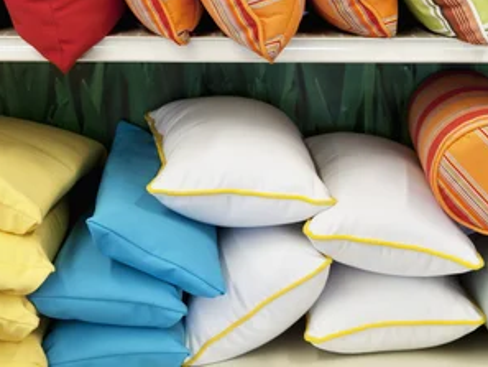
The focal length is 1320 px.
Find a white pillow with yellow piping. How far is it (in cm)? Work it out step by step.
Position in the image: (383, 211)
Endpoints: (306, 140), (464, 272)
Span in pixels = sqrt((464 - 306)^2 + (272 - 140)^2) = 206 px
True span ≈ 29.9 cm
Distance from the camera = focal length * true span / span in pixels = 1320 * 29.9 / 206 = 191.6 cm
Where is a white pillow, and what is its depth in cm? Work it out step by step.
Position in the image: (234, 163)
Endpoints: (150, 125), (332, 199)
Span in pixels = sqrt((332 - 150)^2 + (199 - 125)^2) = 196 px
True span ≈ 28.4 cm
Distance from the camera = focal length * true span / span in pixels = 1320 * 28.4 / 196 = 191.3 cm
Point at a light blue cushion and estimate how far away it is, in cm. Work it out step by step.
Position in the image: (150, 221)
Endpoints: (109, 157), (207, 297)
Span in pixels = sqrt((207 - 109)^2 + (297 - 157)^2) = 171 px
True span ≈ 24.4 cm
Distance from the camera = focal length * true span / span in pixels = 1320 * 24.4 / 171 = 188.4 cm
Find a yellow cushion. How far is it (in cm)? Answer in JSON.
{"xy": [0, 173], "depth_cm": 186.9}
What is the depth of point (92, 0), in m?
1.846
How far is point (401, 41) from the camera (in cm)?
191.1
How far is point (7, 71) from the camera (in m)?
2.274
